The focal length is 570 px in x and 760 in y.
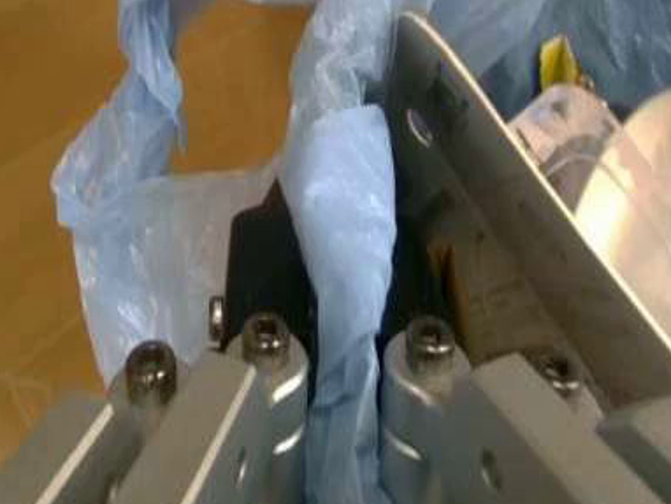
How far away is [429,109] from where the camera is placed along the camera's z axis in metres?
0.117

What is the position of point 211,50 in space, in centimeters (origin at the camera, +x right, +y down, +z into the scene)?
(-14.8, -18.1, 66.1)

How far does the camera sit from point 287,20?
2.357 feet

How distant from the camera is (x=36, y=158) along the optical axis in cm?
53.5

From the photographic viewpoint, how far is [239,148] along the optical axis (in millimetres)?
633

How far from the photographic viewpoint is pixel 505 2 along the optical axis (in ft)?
0.427

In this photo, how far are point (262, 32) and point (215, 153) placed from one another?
15.6 cm

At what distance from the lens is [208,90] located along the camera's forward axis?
0.640 m

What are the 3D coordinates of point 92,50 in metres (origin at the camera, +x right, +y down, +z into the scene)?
(-0.270, -0.168, 0.597)

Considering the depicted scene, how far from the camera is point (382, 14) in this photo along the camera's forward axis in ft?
0.353

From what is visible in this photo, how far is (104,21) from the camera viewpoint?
2.019 feet

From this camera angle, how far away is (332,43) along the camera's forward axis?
0.104 meters

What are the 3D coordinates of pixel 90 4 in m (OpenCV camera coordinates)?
(-0.282, -0.213, 0.614)
